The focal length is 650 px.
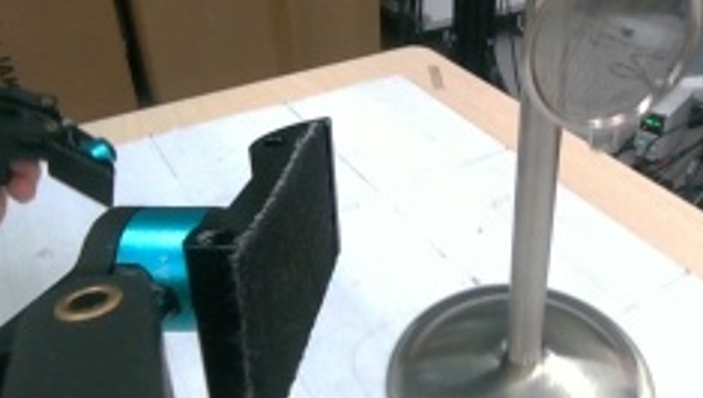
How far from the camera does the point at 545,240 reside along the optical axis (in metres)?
0.305

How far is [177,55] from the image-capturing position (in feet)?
6.444

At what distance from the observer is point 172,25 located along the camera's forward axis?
6.256 feet

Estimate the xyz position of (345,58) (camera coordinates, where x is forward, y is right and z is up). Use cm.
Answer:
(222.8, -1.6, 48.2)

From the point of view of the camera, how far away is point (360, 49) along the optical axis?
223.3 cm

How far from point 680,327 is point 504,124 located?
296 mm

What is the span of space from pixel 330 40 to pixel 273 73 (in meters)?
0.216

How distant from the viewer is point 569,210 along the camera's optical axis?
1.616 ft

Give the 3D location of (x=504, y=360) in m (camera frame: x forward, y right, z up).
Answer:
(0.364, 0.086, -0.090)

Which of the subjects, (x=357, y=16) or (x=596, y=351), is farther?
(x=357, y=16)

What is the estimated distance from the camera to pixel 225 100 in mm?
727

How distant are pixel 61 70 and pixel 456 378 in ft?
6.026

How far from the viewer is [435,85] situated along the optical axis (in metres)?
0.723

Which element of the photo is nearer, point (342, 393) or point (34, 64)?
point (342, 393)

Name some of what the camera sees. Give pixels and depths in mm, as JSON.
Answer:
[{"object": "strainer", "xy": [614, 37], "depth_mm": 198}]

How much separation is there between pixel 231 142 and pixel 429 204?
0.204 meters

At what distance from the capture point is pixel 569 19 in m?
0.199

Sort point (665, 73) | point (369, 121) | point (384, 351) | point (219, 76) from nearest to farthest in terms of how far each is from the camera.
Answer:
point (665, 73)
point (384, 351)
point (369, 121)
point (219, 76)
